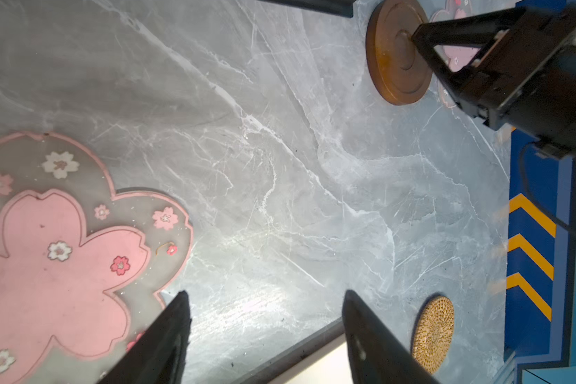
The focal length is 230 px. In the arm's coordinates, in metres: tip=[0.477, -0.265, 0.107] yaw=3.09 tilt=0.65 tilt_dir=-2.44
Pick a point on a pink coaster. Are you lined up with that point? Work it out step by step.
Pink coaster: at (40, 256)
Spot straight below the gripper: (205, 241)
Gap right in the picture ~ -0.091 m
Gap up in the picture ~ 0.006 m, after correcting for the viewing angle (in raw pixels, the point is below the landing spot)
Picture right, in the arm's axes = (cos(yaw), sin(yaw)) = (cos(3.09), sin(3.09)) = (-0.999, 0.052)
Picture up, in the arm's axes = (-sin(yaw), cos(yaw)) = (-0.052, -0.999)
Move = gap right * picture right + gap up * picture up = -0.091 * (-0.999, 0.052) + 0.006 * (-0.052, -0.999) = (0.091, -0.011) m
Goal = tip + move = (0.477, -0.265) + (0.091, -0.011) = (0.568, -0.276) m
Distance to move = sqrt(0.091**2 + (-0.011)**2) = 0.092 m
Lined up (within 0.02 m)? 0.092 >= 0.02, so no
